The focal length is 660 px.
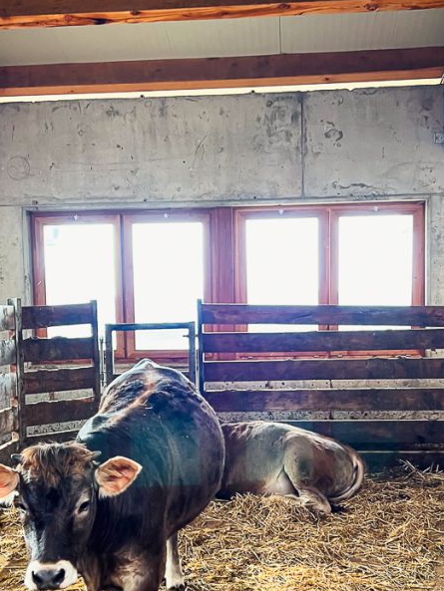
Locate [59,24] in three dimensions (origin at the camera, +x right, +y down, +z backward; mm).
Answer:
(-1470, -2445, -6209)

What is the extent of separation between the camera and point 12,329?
17.5 feet

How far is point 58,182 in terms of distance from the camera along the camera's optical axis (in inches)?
295

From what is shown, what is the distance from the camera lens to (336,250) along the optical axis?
7354mm

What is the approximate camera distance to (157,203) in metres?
7.40

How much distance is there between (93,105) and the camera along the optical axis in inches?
294

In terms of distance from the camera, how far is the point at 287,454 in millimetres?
4681

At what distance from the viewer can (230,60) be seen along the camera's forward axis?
6996 mm

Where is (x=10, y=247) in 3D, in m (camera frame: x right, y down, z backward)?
(-2.38, -0.53, -7.54)

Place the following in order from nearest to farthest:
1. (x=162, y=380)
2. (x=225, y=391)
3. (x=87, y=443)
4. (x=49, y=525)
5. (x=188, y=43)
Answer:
(x=49, y=525) < (x=87, y=443) < (x=162, y=380) < (x=225, y=391) < (x=188, y=43)

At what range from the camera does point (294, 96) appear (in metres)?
7.28

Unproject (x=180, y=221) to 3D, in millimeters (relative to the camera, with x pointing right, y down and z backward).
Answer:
(-470, -822, -7527)

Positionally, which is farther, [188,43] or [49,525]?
[188,43]

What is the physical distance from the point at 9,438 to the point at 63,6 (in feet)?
12.5

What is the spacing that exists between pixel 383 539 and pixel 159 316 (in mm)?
4313

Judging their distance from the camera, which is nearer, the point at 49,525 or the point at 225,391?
the point at 49,525

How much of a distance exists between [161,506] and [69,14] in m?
5.04

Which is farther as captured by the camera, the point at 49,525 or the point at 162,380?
the point at 162,380

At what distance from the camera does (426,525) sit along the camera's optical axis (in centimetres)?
409

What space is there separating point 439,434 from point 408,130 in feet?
11.0

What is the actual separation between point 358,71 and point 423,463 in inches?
155

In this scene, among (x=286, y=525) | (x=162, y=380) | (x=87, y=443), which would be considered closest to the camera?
(x=87, y=443)

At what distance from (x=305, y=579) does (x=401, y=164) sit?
197 inches
